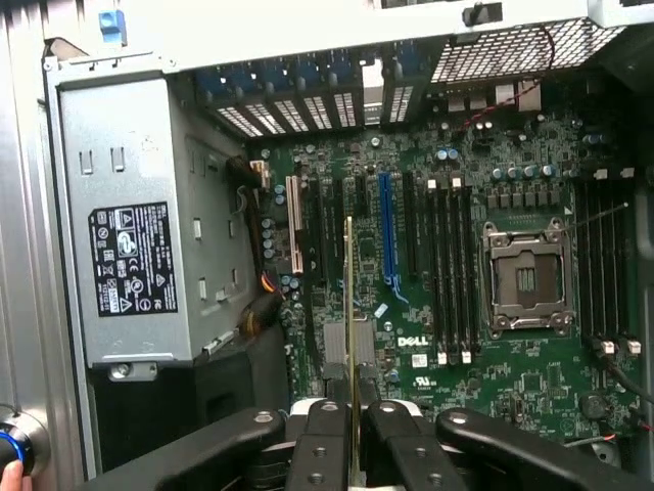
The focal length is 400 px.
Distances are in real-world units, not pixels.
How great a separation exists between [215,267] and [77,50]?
16.1 centimetres

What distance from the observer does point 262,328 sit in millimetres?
310

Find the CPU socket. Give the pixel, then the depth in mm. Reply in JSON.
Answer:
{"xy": [526, 281], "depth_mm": 346}

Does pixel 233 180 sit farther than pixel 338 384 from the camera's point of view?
Yes

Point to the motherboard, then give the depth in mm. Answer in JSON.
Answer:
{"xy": [460, 349], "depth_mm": 352}

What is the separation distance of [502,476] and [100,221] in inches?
9.23

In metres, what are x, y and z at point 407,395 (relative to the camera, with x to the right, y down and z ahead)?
(0.074, 0.131, 0.364)

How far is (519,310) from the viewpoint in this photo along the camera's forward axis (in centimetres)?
34.5

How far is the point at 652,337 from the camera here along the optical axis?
0.330 meters

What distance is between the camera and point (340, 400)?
119 mm

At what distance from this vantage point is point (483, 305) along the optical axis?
352 millimetres

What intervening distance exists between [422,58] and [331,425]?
0.729 feet

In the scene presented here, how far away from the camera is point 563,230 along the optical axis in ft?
1.117

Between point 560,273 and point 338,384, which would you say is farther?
point 560,273

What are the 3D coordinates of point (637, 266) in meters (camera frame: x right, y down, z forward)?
(0.263, 0.013, 0.337)

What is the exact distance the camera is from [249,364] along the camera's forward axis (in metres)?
0.263

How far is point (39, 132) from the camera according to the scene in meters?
0.407

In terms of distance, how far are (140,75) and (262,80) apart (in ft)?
0.232

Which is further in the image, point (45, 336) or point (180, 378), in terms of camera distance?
point (45, 336)
